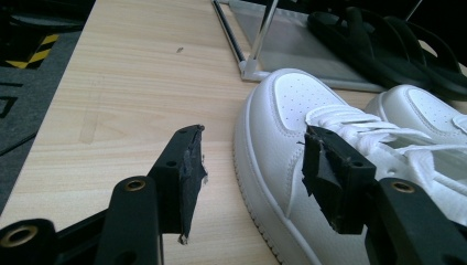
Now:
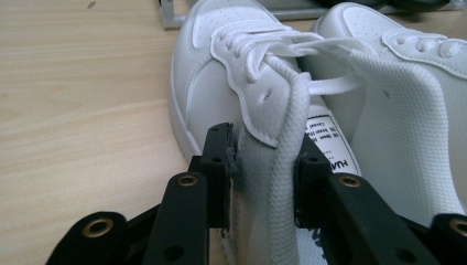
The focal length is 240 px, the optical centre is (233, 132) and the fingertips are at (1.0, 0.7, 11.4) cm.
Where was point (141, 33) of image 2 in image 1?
[222, 80]
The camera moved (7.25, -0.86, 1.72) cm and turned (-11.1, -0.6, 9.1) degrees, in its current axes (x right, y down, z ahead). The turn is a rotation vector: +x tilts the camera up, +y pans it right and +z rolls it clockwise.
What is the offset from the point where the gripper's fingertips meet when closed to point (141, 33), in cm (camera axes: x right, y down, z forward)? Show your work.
Same point in image 1: (222, 80)
Lens distortion: small
With the camera's turn undone = (222, 80) rotated by (11.1, 0.6, -9.1) degrees = (211, 31)
Parallax in x = 211 - 141 = 70 px
Pixels from centre = 211 - 233 = -22 px
Depth = (focal length · move right - pixels from centre · move ahead) / parallax = (240 · 7.25 - (-22) · 1.72) / 70 = (1740 - (-37.84)) / 70 = 1777.84 / 70 = 25.4 cm
Right of the camera = (x - centre x) · depth / focal length = (141 - 233) · 25.4 / 240 = -9.7 cm
Down from the camera = (y - centre y) · depth / focal length = (33 - 132) · 25.4 / 240 = -10.5 cm
From the fingertips = (right, down, depth) - fingertips = (-9.7, -10.5, 25.4) - (1.0, 0.7, 11.4) = (-10.7, -11.2, 14.0) cm
Between the fingers? no
